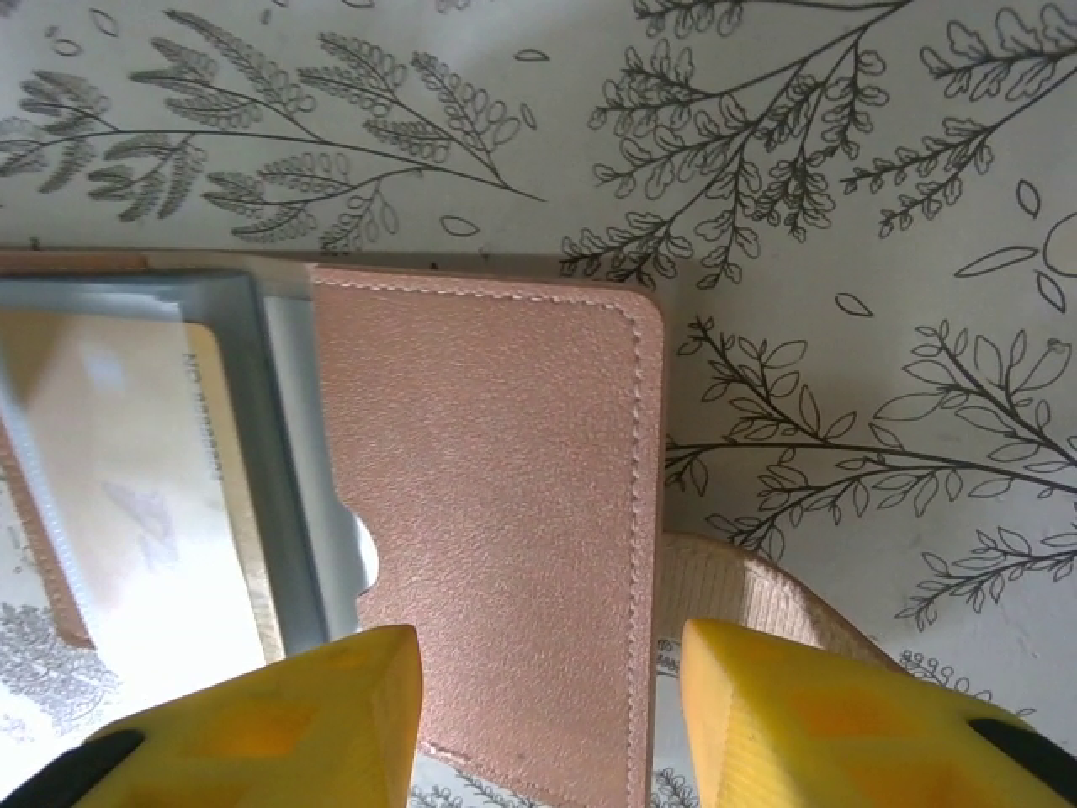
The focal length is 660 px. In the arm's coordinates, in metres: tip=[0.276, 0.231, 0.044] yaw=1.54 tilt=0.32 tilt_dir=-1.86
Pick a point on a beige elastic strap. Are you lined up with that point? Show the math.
Beige elastic strap: at (741, 590)
Going straight down, the gripper lands at: (577, 595)
Error right in the picture ≈ 0.025 m
Error up in the picture ≈ -0.005 m
Picture right, in the arm's axes = (cos(yaw), sin(yaw)) = (cos(1.54), sin(1.54)) = (0.031, 1.000)
Picture up, in the arm's axes = (-sin(yaw), cos(yaw)) = (-1.000, 0.031)
Move = error right * picture right + error up * picture up = 0.025 * (0.031, 1.000) + (-0.005) * (-1.000, 0.031) = (0.006, 0.025) m
New position = tip + move = (0.276, 0.231) + (0.006, 0.025) = (0.282, 0.256) m
Length of the move = sqrt(0.006^2 + 0.025^2) = 0.026 m
Lined up (within 0.02 m)? 0.026 >= 0.02, so no
